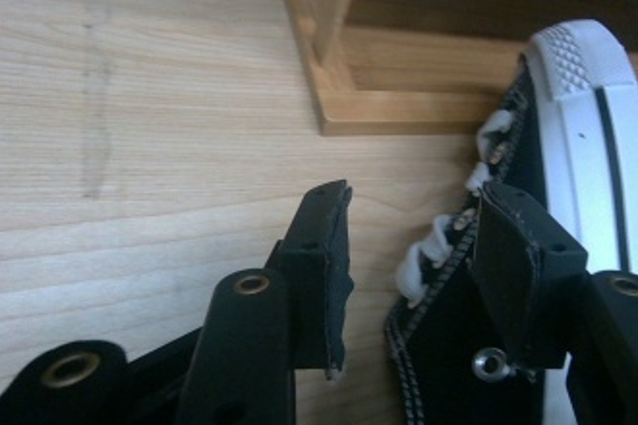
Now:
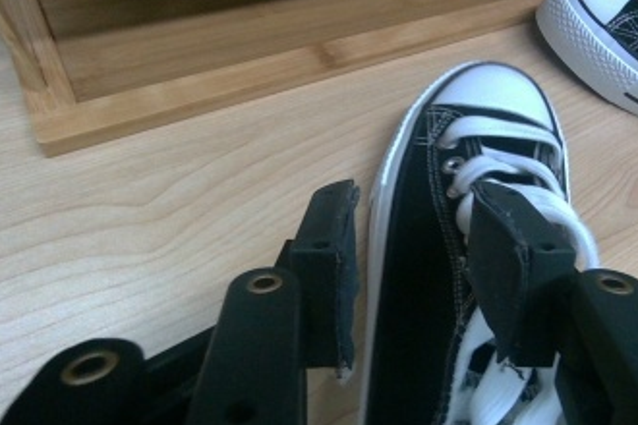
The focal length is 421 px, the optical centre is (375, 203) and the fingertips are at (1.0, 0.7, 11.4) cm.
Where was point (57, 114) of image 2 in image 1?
[340, 96]
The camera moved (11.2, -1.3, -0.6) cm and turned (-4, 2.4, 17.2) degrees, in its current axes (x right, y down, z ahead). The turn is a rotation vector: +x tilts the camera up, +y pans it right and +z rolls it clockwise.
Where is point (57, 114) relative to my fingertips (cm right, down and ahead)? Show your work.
In image 1: (340, 96)
Lens distortion: small
With the camera's turn undone = (340, 96) rotated by (4, -2.4, -17.2) degrees = (286, 82)
Parallax in x = 286 - 57 = 229 px
Pixels from centre = 286 - 375 = -89 px
Depth = (focal length · move right - pixels from centre · move ahead) / parallax = (421 · 11.2 - (-89) · (-0.6)) / 229 = (4715.2 - 53.4) / 229 = 4661.8 / 229 = 20.4 cm
Right of the camera ≈ -15.6 cm
Down from the camera ≈ -4.3 cm
Offset = (right, down, depth) - fingertips = (-15.6, -4.3, 20.4) - (1.0, 0.7, 11.4) = (-16.6, -5.0, 9.0) cm
Would the fingertips close on that exact spot? no
